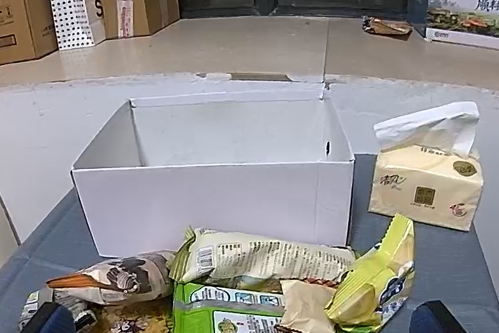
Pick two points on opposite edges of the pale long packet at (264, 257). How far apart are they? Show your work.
Physical span ≈ 4.2 cm
Edge pixels: (263, 281), (266, 237)
Span in pixels = √((266 - 263)² + (281 - 237)²) = 44 px
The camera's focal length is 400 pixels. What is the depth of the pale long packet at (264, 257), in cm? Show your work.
Depth = focal length · physical span / span in pixels = 400 · 4.2 / 44 = 38.2 cm
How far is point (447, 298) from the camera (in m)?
0.359
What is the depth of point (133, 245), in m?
0.441
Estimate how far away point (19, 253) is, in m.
0.462
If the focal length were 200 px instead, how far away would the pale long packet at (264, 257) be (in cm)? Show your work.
Depth = focal length · physical span / span in pixels = 200 · 4.2 / 44 = 19.1 cm
